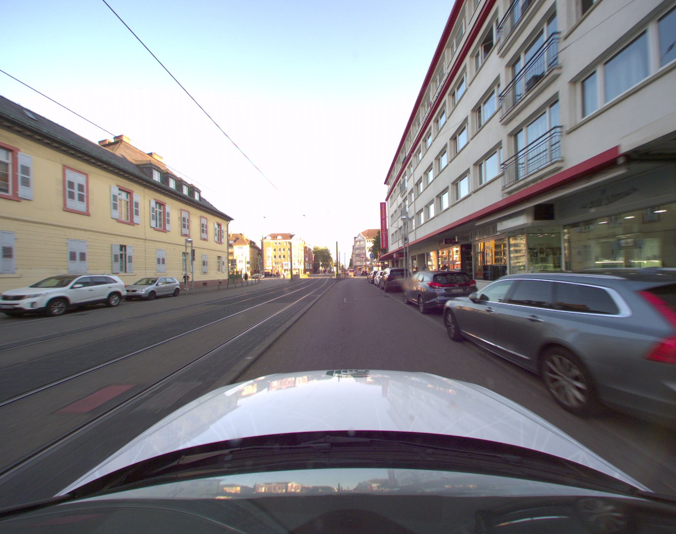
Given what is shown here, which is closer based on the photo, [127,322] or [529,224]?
[529,224]

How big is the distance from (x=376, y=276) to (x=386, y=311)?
48.3 feet

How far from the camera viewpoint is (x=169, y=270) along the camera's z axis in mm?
24628

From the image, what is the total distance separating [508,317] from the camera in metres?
3.67

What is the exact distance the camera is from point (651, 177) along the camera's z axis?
5.47 metres

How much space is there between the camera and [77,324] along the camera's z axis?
30.7 feet

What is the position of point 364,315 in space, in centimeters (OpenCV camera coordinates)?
(93, 165, 902)

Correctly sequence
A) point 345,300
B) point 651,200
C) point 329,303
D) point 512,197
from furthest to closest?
1. point 345,300
2. point 329,303
3. point 512,197
4. point 651,200

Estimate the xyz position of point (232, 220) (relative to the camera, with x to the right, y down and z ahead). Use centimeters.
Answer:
(-1435, -628, 3695)

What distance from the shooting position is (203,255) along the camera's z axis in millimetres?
30168

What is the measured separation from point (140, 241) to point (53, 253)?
6306mm

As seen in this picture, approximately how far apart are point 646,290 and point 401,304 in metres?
9.49

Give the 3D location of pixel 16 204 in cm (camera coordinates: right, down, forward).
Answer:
(-1591, -305, 1359)

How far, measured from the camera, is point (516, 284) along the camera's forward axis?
3.74m

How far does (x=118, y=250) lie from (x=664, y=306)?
82.6 feet

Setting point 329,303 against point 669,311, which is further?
point 329,303

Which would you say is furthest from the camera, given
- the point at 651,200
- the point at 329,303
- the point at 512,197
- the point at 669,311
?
the point at 329,303

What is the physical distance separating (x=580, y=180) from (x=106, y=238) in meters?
24.6

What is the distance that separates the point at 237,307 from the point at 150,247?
52.2ft

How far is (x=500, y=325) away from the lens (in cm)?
385

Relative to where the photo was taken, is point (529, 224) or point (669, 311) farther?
point (529, 224)

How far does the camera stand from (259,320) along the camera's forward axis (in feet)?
26.5

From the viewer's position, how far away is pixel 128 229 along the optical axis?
2026cm
